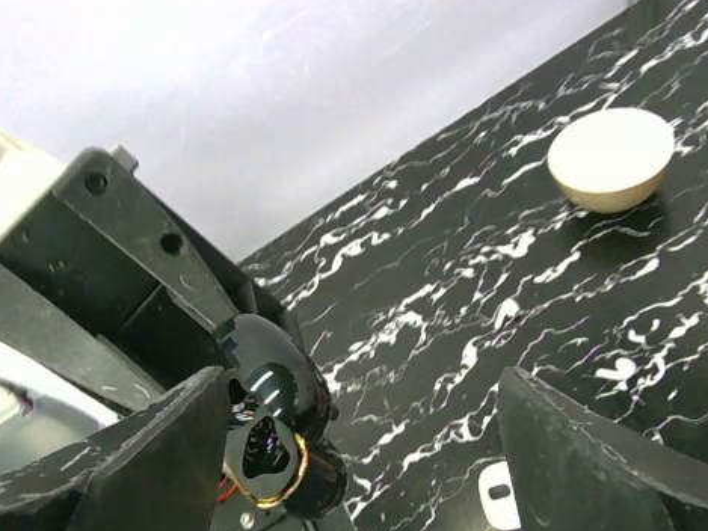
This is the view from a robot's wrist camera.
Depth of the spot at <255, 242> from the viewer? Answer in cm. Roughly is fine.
85
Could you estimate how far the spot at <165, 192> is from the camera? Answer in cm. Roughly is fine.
75
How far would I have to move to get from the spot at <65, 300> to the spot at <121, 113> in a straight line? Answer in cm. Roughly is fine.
52
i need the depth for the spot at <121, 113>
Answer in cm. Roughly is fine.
68
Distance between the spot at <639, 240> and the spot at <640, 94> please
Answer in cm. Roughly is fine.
22
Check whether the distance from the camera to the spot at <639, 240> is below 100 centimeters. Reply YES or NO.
YES
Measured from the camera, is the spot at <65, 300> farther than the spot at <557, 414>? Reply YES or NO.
YES
